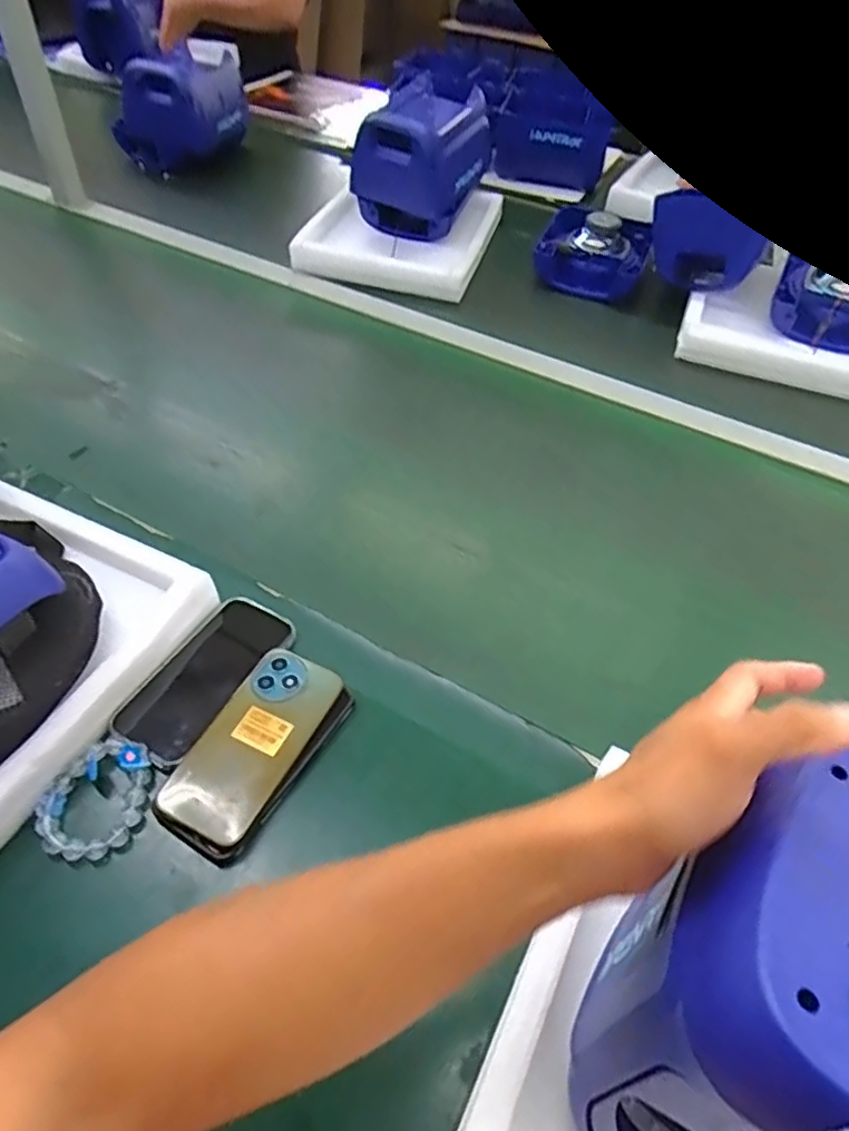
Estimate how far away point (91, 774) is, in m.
0.478
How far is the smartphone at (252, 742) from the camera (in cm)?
52.2
